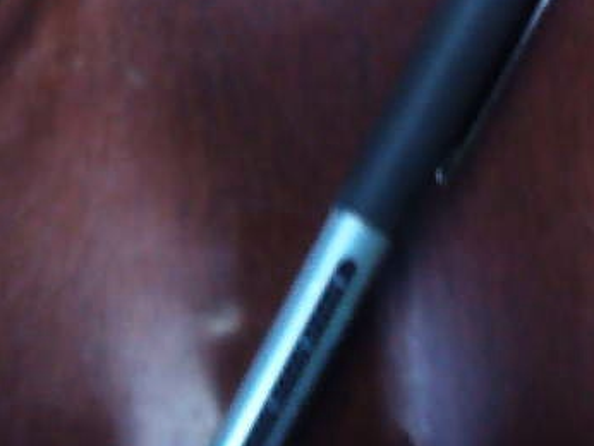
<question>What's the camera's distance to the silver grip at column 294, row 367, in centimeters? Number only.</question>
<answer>10.6</answer>
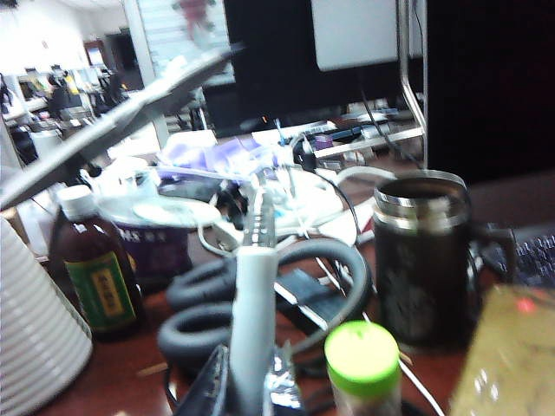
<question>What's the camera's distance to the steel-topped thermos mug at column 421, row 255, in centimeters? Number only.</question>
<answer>32.9</answer>
